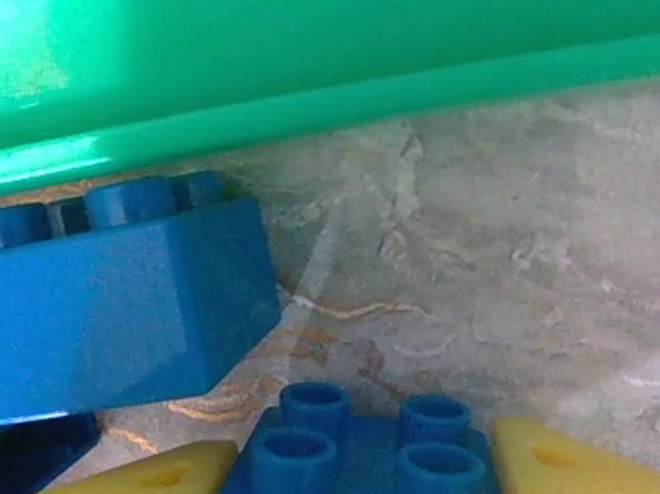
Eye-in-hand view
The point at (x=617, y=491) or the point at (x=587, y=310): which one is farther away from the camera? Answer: the point at (x=587, y=310)
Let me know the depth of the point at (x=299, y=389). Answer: 9.7 centimeters from the camera.
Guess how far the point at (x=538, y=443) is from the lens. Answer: The depth is 8.5 centimeters.
